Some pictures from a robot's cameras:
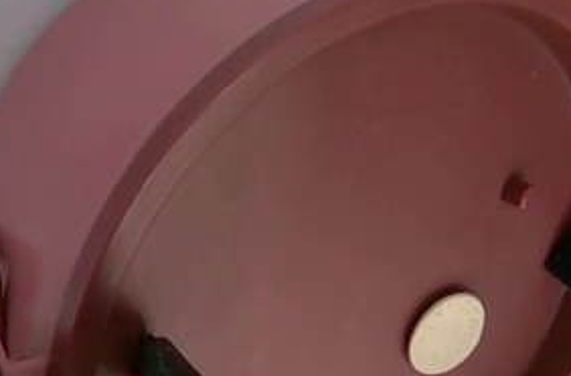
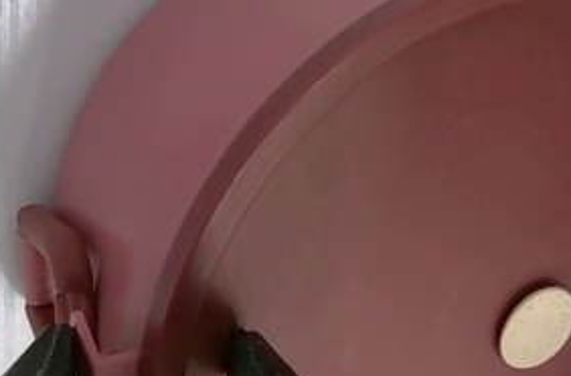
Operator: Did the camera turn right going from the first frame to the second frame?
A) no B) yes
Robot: A)
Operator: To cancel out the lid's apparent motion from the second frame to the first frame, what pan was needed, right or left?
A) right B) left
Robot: B)
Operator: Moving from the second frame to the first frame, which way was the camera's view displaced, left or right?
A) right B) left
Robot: A)
